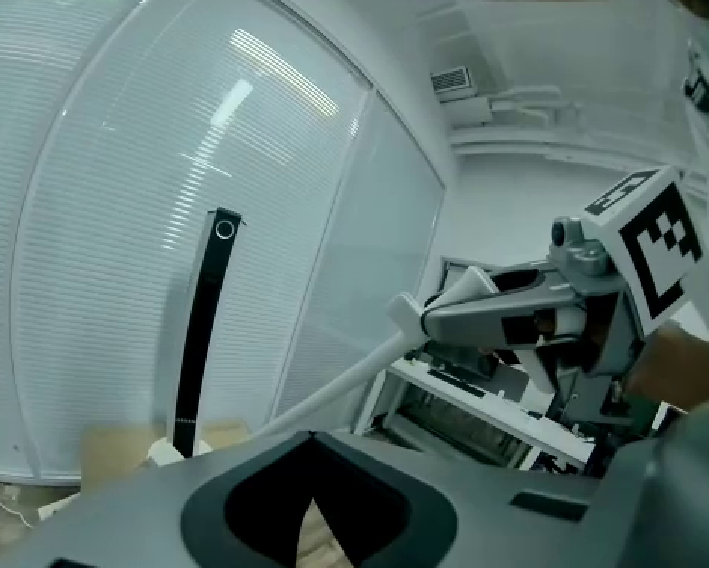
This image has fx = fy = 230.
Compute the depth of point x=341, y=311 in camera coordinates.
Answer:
around 1.33 metres
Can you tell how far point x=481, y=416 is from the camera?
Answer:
around 1.14 metres
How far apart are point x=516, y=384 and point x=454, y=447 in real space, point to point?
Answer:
around 0.96 metres
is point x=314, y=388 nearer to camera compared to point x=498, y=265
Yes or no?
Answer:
yes
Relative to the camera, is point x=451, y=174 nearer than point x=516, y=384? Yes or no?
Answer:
no
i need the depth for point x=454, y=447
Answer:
around 1.86 metres
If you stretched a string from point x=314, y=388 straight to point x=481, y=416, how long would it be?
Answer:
around 1.02 metres
